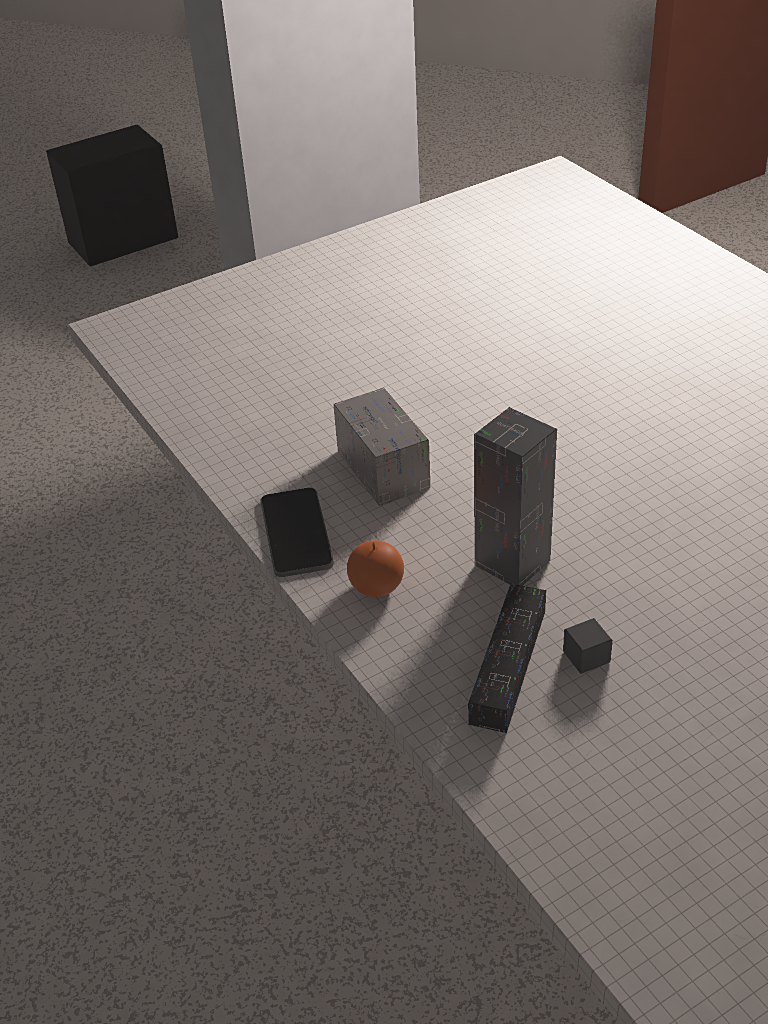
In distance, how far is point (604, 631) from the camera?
1.378 meters

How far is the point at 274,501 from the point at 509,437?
0.377m

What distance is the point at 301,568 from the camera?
4.998ft

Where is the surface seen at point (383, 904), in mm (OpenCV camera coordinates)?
(-1, 595, 1883)

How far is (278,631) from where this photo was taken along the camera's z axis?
232.3 centimetres

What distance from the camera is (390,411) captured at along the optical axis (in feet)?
5.360

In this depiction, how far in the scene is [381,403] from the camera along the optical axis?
1.648 m

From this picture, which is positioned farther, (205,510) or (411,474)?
(205,510)

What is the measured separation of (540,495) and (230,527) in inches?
16.55

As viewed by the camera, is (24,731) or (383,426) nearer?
(383,426)

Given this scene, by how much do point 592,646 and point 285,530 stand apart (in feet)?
1.418

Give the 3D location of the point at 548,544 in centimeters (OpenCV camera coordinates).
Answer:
(19.8, 3.9, 149.9)

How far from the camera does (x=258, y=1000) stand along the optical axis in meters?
1.778

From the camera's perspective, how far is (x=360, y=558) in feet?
4.783

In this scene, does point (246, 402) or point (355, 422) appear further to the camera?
point (246, 402)

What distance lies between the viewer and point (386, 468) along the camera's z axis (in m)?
1.582

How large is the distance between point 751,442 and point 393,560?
21.76 inches

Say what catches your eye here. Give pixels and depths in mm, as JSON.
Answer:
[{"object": "block", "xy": [587, 645], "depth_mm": 1364}, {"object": "phone", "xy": [296, 532], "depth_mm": 1574}]
